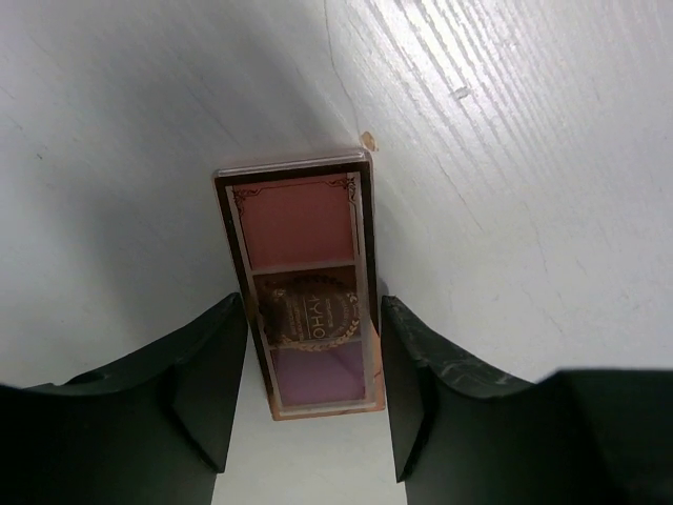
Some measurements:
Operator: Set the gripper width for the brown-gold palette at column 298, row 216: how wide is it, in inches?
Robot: The brown-gold palette at column 298, row 216 measures 2 inches across.
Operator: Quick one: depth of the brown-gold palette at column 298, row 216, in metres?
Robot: From the viewpoint of this photo, the brown-gold palette at column 298, row 216 is 0.13 metres away.
